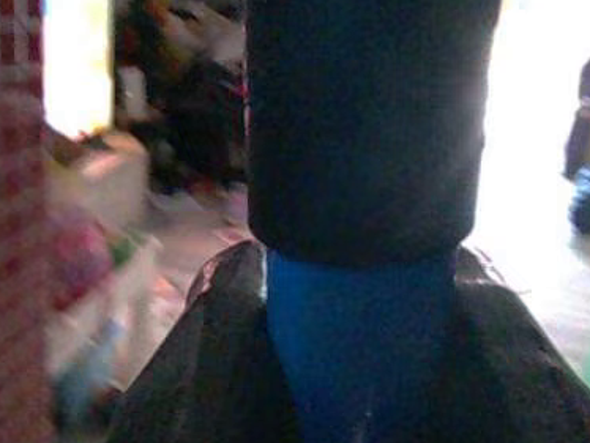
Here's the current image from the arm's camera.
Query: Distance of point (46,234) from the lens?
(A) 128.9 cm
(B) 80.6 cm
Result: B
Query: What's the range from the camera to point (302,431)?
(A) 7.0 cm
(B) 14.2 cm
(C) 10.0 cm
(D) 4.9 cm
Result: A
Query: How far is point (46,234) from point (294,387)?
(A) 44.2 cm
(B) 80.1 cm
Result: B
Query: which one is more distant point (32,33) or point (316,278)
(A) point (316,278)
(B) point (32,33)
Result: B
